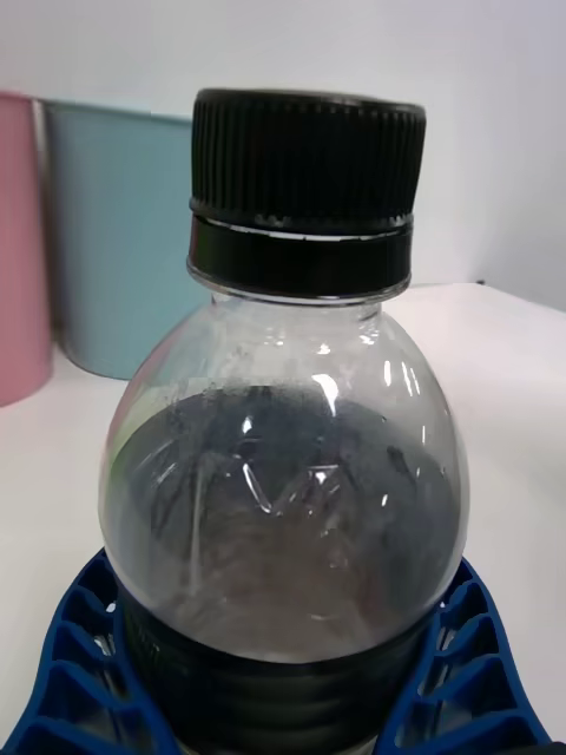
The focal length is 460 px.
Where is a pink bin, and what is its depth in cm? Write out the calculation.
Location: (24, 319)
Endpoints: (25, 99), (25, 395)
Size in pixels = 395 − 99 = 296 px
Physical size ≈ 21.8 cm
Depth = focal length × physical size / size in pixels = 460 × 21.8 / 296 = 33.9 cm
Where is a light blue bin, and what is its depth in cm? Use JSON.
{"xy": [123, 216], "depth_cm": 35.8}
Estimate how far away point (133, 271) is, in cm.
38.0
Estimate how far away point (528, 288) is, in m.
1.076
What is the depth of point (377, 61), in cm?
59.3
